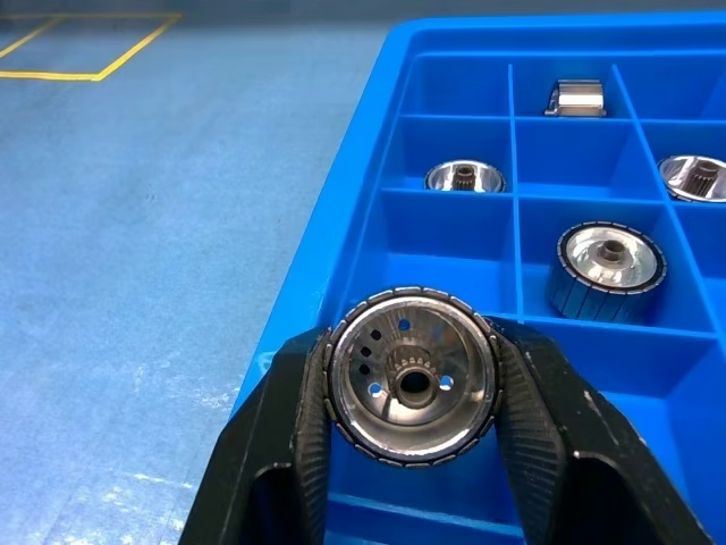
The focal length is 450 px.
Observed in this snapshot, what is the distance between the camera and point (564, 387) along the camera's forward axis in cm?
7.0

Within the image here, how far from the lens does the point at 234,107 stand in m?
0.33

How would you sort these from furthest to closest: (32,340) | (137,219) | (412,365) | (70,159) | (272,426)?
(70,159), (137,219), (32,340), (412,365), (272,426)

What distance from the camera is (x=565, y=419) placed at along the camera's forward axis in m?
0.07

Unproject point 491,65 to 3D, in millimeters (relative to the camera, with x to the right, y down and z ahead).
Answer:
(61, -102, 214)

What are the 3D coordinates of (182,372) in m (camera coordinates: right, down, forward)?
(-0.075, 0.039, 0.181)

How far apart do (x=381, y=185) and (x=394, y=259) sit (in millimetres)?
36

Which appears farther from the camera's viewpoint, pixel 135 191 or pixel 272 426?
pixel 135 191

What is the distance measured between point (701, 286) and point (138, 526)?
0.19m

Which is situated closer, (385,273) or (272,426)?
(272,426)

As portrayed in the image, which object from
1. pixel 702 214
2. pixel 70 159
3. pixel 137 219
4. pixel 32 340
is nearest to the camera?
pixel 702 214

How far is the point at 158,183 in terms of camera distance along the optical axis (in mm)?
271

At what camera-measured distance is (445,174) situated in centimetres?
19.6

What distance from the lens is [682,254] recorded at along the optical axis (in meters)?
0.14

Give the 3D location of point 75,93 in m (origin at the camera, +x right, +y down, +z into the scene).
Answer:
(-0.240, -0.151, 0.362)

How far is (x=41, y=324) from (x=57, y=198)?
0.341 ft

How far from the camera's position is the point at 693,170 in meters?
0.18

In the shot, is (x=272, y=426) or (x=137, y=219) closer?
(x=272, y=426)

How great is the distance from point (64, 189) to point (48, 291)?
0.09 meters

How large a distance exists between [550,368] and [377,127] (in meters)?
0.12

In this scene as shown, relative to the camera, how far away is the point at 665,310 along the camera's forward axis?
0.15m

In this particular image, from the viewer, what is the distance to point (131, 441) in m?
0.16

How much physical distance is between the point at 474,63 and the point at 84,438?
23.3 cm
